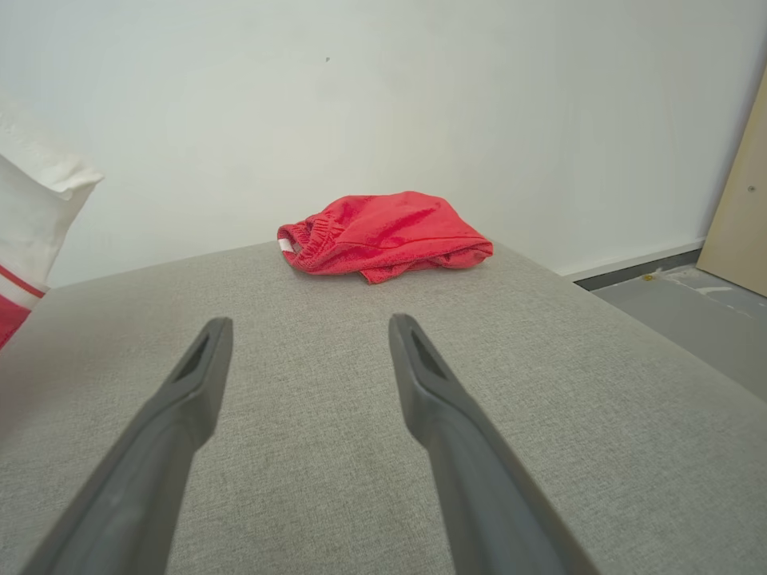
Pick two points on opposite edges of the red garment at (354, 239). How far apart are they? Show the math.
Real span ≈ 19.9 cm
Endpoints: (281, 246), (475, 230)
Span in pixels = √((475 - 281)² + (246 - 230)²) = 195 px
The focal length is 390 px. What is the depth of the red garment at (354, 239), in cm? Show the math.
Distance from the camera = focal length · real span / span in pixels = 390 · 19.9 / 195 = 39.8 cm
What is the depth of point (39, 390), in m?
0.27
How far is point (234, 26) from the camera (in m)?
0.53
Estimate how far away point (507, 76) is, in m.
0.64
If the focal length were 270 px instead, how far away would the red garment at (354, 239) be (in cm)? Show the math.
Distance from the camera = focal length · real span / span in pixels = 270 · 19.9 / 195 = 27.6 cm
